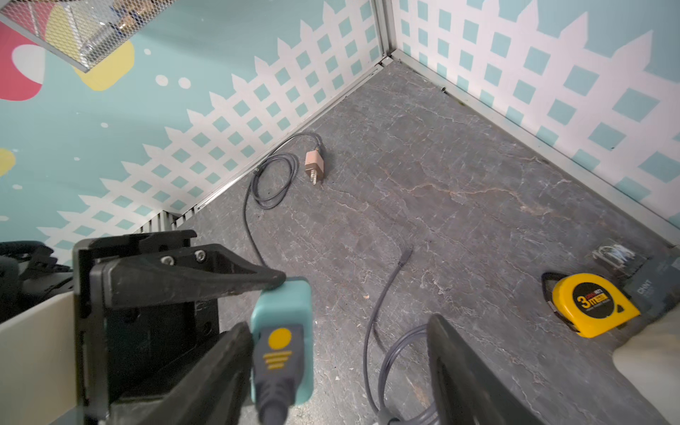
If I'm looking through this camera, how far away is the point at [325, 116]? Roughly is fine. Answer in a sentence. The point at [325, 116] is at a depth of 57 centimeters.
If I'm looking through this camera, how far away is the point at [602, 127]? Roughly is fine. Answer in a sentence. The point at [602, 127] is at a depth of 31 centimeters.
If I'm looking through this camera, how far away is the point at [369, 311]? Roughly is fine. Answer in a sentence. The point at [369, 311] is at a depth of 36 centimeters.
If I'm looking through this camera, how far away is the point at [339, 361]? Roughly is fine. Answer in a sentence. The point at [339, 361] is at a depth of 35 centimeters.
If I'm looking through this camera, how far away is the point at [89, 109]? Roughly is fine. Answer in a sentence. The point at [89, 109] is at a depth of 43 centimeters.
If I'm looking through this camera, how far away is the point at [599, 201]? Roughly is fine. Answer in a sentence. The point at [599, 201] is at a depth of 31 centimeters.
